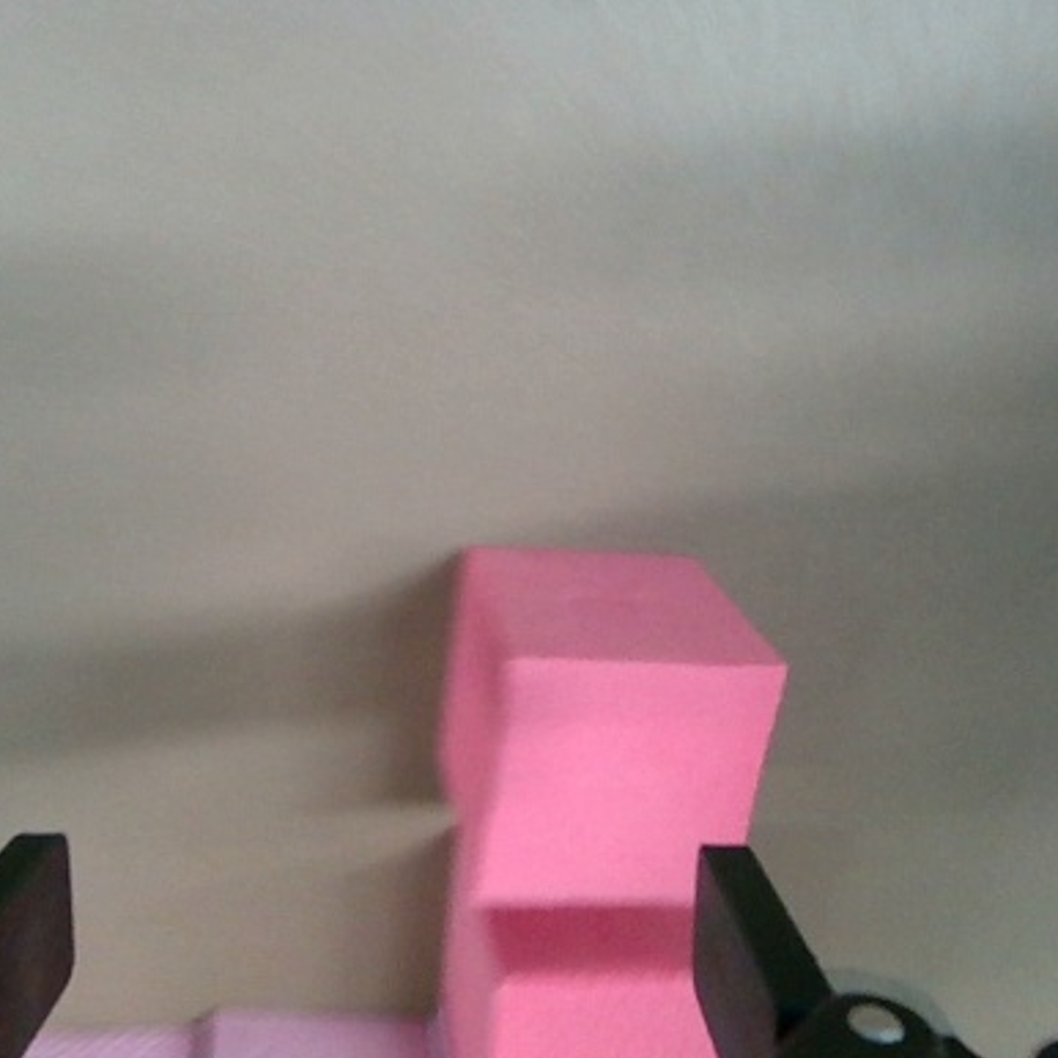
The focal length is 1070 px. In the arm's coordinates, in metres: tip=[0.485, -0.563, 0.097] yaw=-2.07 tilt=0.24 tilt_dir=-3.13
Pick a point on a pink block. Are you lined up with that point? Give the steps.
Pink block: at (612, 692)
Going straight down, the gripper lands at: (358, 613)
Gap right in the image ≈ 0.050 m
Gap up in the image ≈ 0.004 m
Image right, in the arm's axes = (cos(yaw), sin(yaw)) = (cos(-2.07), sin(-2.07)) = (-0.479, -0.878)
Image up, in the arm's axes = (-sin(yaw), cos(yaw)) = (0.878, -0.479)
Move = gap right · image right + gap up · image up = 0.050 · (-0.479, -0.878) + 0.004 · (0.878, -0.479) = (-0.020, -0.046) m
New position = tip + move = (0.485, -0.563) + (-0.020, -0.046) = (0.465, -0.609) m
Length of the move = √((-0.020)² + (-0.046)²) = 0.050 m
Lined up (within 0.02 m)? 0.050 ≥ 0.02, so no
